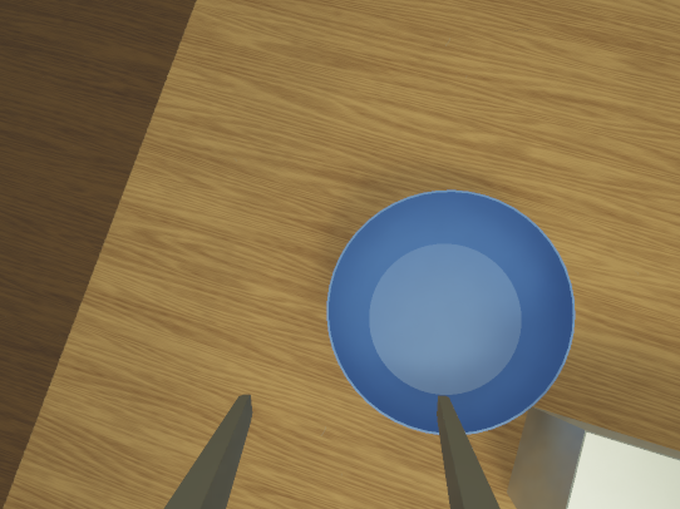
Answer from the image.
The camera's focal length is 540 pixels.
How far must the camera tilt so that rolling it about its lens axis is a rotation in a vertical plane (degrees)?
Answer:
76
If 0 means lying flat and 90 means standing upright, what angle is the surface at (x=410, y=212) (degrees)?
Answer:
83
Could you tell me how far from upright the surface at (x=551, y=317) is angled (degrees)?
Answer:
14
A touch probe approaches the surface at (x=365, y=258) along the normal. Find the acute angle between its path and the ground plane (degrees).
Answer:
17
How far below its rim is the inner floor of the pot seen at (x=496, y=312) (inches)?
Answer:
3
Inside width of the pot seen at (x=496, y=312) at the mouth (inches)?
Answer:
7
